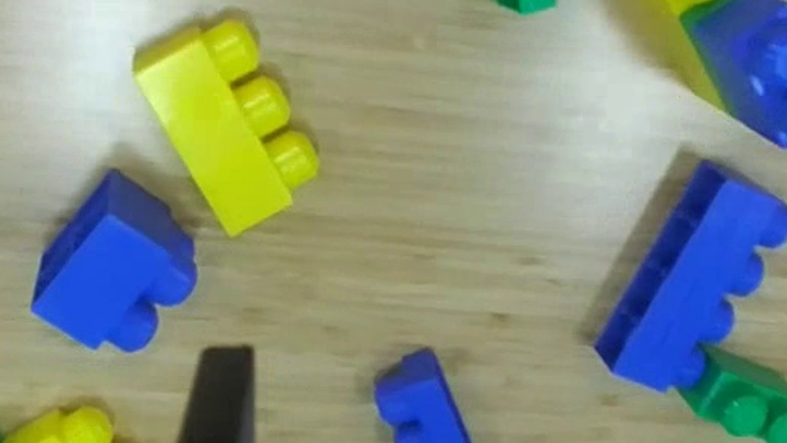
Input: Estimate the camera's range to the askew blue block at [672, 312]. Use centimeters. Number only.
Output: 62.5
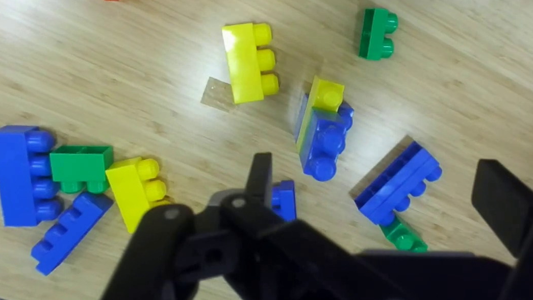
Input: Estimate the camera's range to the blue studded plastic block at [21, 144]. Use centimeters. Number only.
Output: 45.5
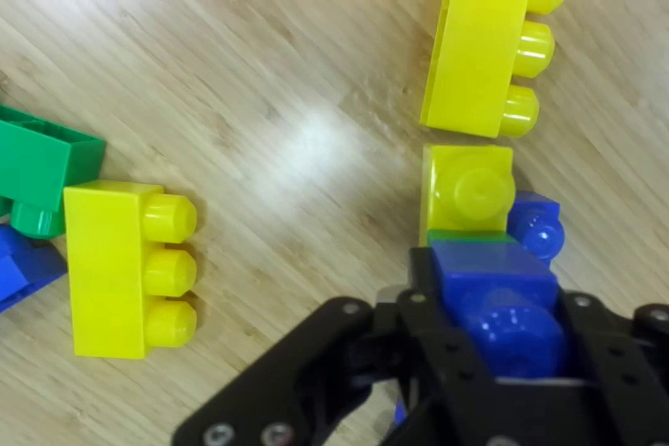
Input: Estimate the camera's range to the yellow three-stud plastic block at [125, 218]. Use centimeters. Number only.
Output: 23.1
